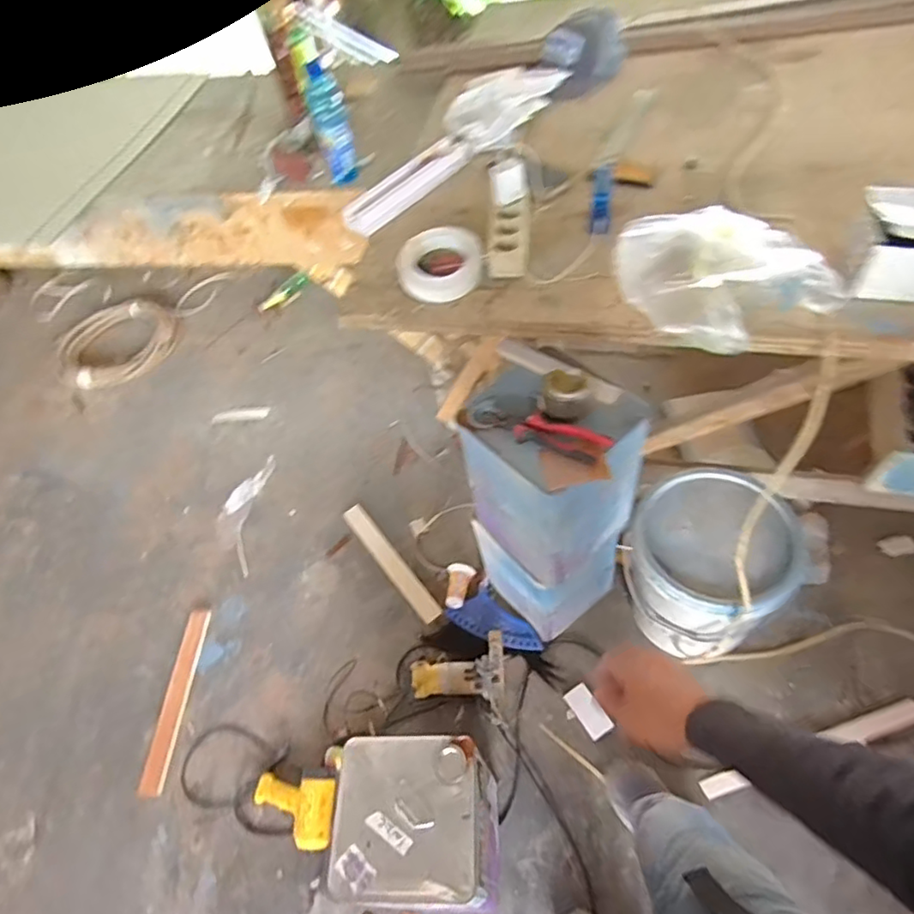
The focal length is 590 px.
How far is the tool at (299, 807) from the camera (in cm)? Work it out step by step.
Edges: (253, 801), (335, 801)
Actual size parallel to the image plane ≈ 17.7 cm
Size in the image = 335 - 253 = 82 px
Depth = focal length · actual size / size in the image = 590 · 17.7 / 82 = 127.4 cm
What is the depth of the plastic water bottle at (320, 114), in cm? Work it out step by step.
Edges: (302, 25), (346, 184)
Actual size parallel to the image plane ≈ 31.9 cm
Size in the image = √((346 - 302)² + (184 - 25)²) = 165 px
Depth = focal length · actual size / size in the image = 590 · 31.9 / 165 = 114.1 cm
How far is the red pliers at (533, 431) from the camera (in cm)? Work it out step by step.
Edges: (471, 409), (606, 452)
Actual size parallel to the image plane ≈ 22.2 cm
Size in the image = √((606 - 471)² + (452 - 409)²) = 142 px
Depth = focal length · actual size / size in the image = 590 · 22.2 / 142 = 92.2 cm
